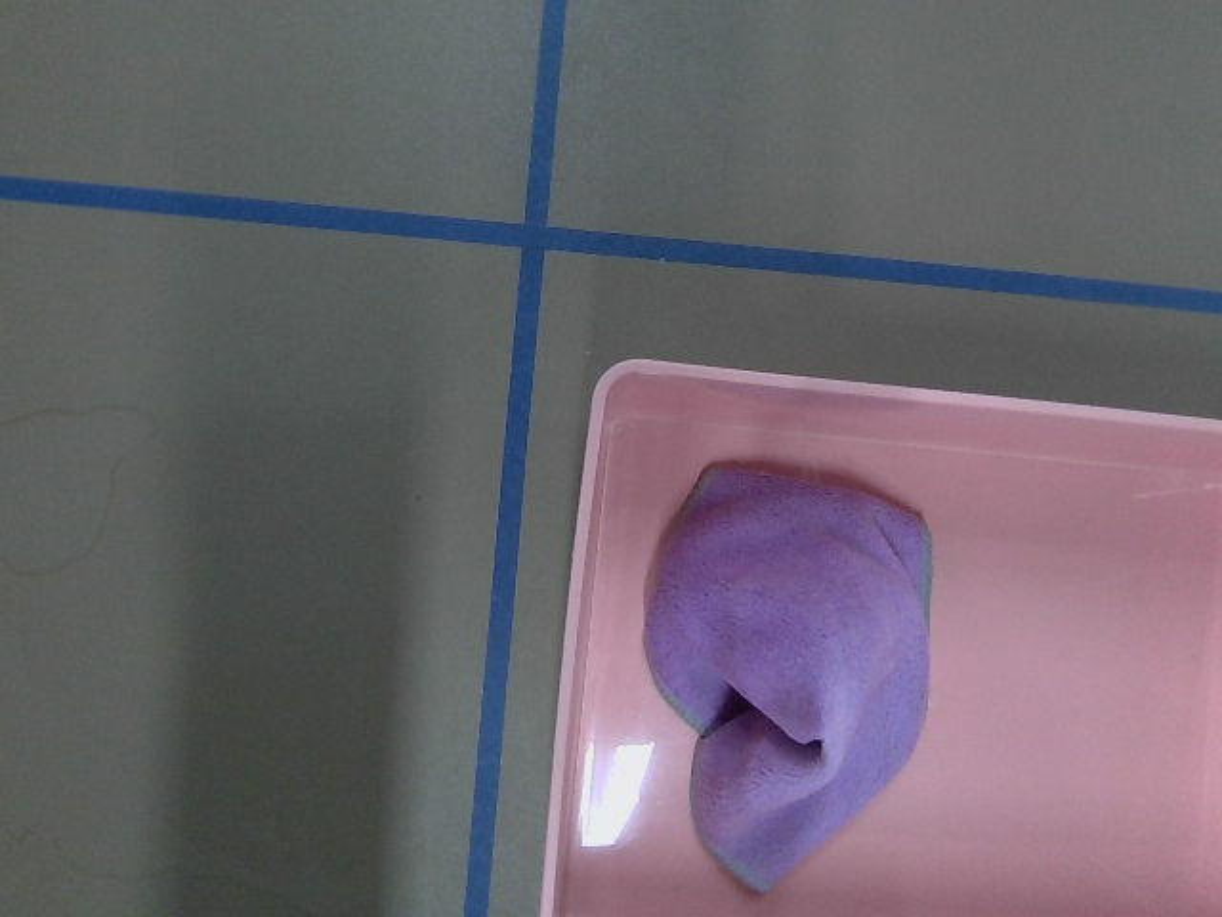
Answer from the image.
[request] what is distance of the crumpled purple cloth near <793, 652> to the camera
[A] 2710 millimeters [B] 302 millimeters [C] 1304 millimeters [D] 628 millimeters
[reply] [B]
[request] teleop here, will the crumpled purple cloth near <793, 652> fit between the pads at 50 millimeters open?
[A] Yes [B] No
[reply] [B]
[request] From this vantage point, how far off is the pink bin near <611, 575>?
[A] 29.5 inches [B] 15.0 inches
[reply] [B]
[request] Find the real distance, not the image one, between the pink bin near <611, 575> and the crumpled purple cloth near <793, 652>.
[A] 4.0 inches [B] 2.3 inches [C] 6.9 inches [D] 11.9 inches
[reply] [A]
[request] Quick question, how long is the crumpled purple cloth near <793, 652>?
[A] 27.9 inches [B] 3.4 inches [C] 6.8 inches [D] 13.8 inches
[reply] [C]
